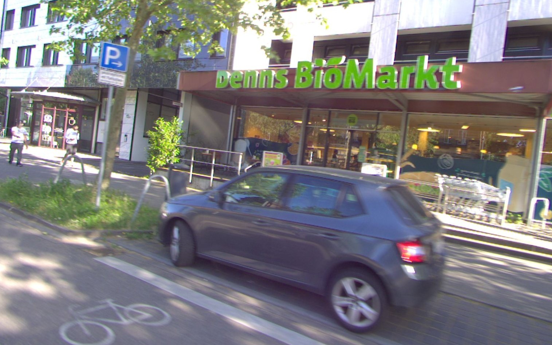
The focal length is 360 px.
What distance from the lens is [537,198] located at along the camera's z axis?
1067 cm

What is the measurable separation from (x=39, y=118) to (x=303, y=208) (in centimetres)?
3217

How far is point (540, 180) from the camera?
10643 mm

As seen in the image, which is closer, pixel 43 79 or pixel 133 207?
pixel 133 207

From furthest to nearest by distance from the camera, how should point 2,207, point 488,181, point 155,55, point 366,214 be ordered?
point 488,181
point 2,207
point 155,55
point 366,214

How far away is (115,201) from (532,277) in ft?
25.6

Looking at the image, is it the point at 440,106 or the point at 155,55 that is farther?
the point at 440,106

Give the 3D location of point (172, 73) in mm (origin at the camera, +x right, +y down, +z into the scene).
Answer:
(-5452, -5004, 18876)

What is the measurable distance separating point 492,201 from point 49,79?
2799cm

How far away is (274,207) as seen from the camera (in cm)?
398

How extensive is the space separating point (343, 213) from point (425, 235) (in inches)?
31.7

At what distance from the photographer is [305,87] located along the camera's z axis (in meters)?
10.9

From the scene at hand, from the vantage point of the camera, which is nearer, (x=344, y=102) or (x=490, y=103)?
(x=490, y=103)

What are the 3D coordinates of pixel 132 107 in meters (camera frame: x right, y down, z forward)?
(-8.84, -3.89, 22.26)

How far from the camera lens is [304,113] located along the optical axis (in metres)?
14.7

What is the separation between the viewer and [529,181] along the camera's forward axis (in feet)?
34.1

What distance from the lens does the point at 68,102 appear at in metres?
23.8

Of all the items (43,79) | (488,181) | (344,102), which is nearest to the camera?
(488,181)

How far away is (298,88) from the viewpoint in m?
11.0

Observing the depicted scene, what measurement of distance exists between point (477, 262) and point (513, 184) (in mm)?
5733

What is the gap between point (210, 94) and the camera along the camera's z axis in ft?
45.8

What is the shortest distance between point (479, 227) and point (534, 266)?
2.27 metres

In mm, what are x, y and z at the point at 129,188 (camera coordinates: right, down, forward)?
(-4565, 473, 11262)
